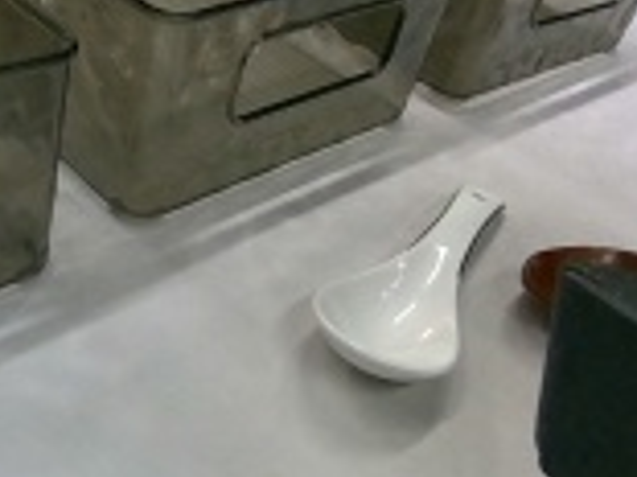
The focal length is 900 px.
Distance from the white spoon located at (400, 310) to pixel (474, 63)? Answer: Approximately 161 millimetres.
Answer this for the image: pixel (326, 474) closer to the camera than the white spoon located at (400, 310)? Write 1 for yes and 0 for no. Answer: 1
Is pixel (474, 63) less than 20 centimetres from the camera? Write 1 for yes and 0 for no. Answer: 0
